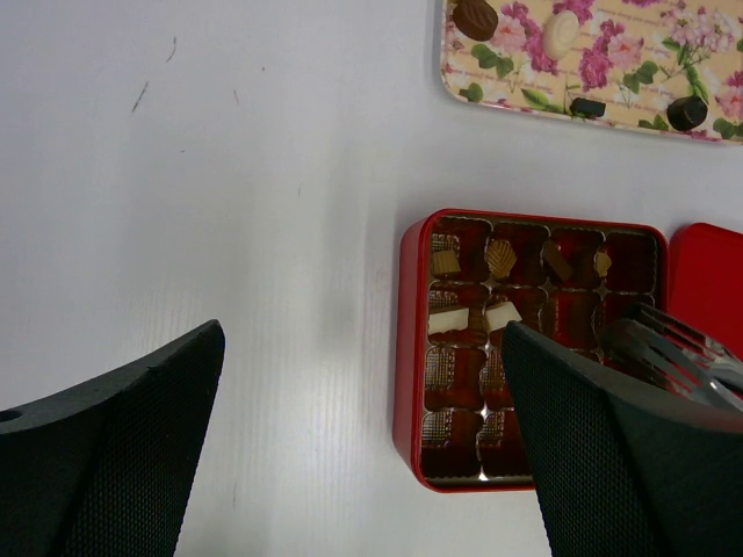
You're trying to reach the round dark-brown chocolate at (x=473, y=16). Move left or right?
Right
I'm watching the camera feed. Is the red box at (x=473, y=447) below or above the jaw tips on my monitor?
Below
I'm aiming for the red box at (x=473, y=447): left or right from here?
Right
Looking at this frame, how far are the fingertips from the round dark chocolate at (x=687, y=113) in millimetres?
382 mm
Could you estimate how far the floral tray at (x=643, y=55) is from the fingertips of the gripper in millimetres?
392 mm
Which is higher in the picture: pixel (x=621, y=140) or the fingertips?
Pixel (x=621, y=140)
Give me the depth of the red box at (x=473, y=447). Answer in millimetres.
327 mm
